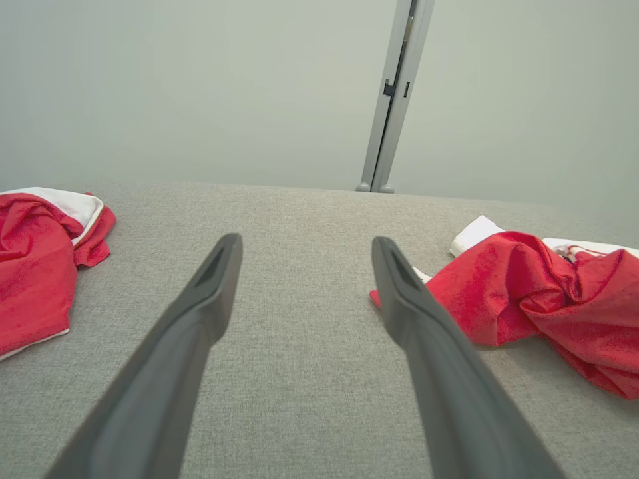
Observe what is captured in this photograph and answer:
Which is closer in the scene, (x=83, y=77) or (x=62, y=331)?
(x=62, y=331)

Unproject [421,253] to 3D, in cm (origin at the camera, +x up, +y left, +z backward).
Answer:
(-1.6, -10.9, -36.1)

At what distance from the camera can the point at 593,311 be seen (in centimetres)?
22.2

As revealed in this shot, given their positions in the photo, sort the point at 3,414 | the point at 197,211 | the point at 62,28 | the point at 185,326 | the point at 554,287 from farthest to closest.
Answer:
the point at 62,28
the point at 197,211
the point at 554,287
the point at 3,414
the point at 185,326

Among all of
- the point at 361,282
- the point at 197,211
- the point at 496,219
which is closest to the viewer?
the point at 361,282

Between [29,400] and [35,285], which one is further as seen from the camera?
[35,285]

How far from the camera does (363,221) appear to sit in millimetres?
409

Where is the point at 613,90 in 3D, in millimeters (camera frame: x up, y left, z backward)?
(378, -746, -830)

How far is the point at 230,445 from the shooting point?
0.183 meters

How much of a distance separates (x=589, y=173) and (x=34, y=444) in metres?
1.261

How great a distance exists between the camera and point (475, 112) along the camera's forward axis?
81.6cm

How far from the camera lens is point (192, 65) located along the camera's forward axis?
26.40 inches

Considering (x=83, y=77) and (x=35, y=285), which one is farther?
(x=83, y=77)

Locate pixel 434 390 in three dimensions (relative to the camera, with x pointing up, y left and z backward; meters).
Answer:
(-0.030, -0.023, -0.066)

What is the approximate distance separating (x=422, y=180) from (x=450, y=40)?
13.26 inches

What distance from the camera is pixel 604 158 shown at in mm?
934

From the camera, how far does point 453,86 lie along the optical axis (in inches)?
30.59

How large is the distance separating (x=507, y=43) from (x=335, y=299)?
79.1 cm

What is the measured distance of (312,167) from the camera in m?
0.839

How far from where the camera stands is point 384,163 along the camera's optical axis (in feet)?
2.828

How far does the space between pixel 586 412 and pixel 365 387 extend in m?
0.158

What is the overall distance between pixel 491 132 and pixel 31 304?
3.159 ft

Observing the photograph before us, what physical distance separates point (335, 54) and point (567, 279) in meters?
0.657
